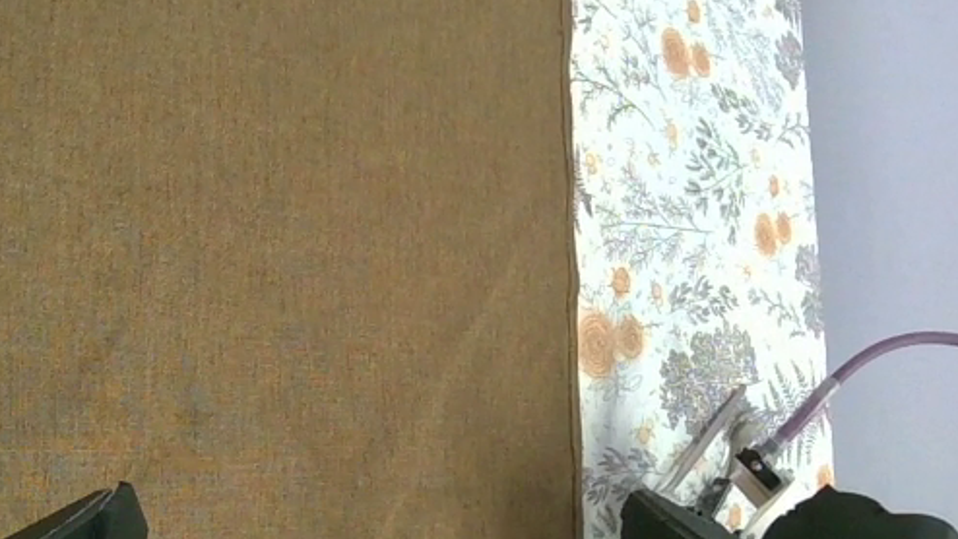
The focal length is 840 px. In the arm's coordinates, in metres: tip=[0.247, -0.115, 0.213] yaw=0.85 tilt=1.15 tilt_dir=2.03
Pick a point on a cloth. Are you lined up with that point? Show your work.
Cloth: at (72, 204)
Going straight down, the gripper lands at: (15, 497)
Error right in the image ≈ 0.014 m
Error up in the image ≈ 0.113 m
Image right, in the arm's axes = (cos(yaw), sin(yaw)) = (cos(0.85), sin(0.85)) = (0.660, 0.751)
Image up, in the arm's axes = (-sin(yaw), cos(yaw)) = (-0.751, 0.660)
Move = error right × image right + error up × image up = 0.014 × (0.660, 0.751) + 0.113 × (-0.751, 0.660) = (-0.076, 0.085) m
Target = tip + move = (0.247, -0.115) + (-0.076, 0.085) = (0.171, -0.030) m
Distance to move = √((-0.076)² + 0.085²) = 0.114 m
Lined up (within 0.02 m)? 0.114 ≥ 0.02, so no
